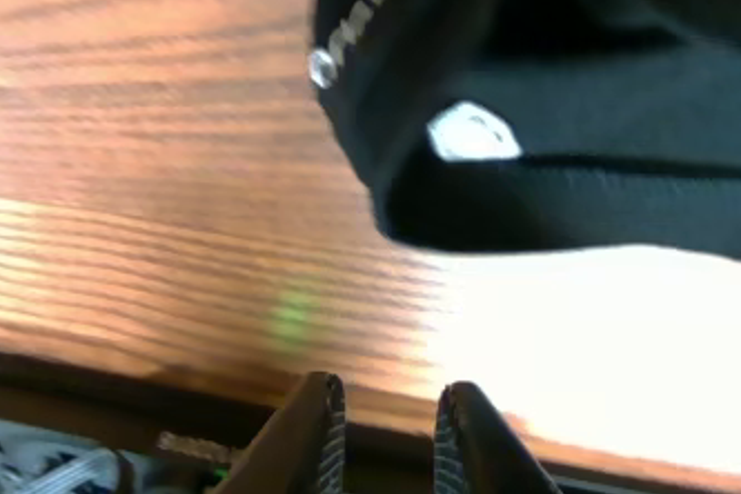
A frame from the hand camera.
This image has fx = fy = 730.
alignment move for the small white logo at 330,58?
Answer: Left: 0.011 m, up: 0.029 m.
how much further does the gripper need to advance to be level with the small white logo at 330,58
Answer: 0.058 m.
